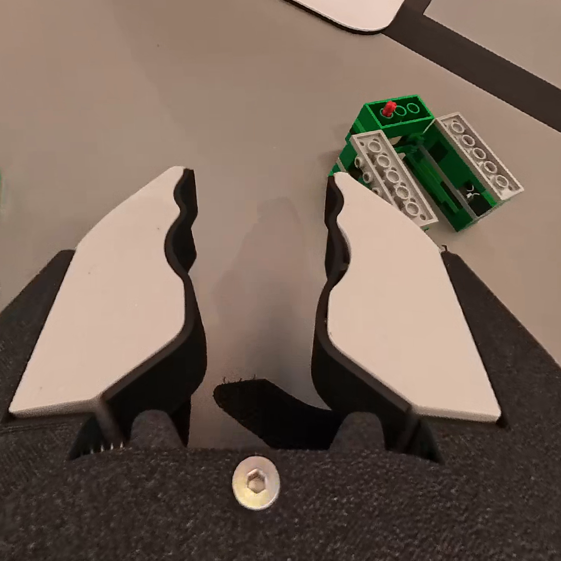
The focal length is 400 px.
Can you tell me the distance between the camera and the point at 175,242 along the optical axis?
0.311ft

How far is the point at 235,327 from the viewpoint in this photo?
0.162 meters

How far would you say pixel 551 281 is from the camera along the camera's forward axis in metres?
0.210

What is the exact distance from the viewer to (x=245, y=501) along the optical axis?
0.056 meters

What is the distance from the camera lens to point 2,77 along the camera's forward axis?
17.1cm

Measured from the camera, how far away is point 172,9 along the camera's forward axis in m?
0.212

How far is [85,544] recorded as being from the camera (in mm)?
50
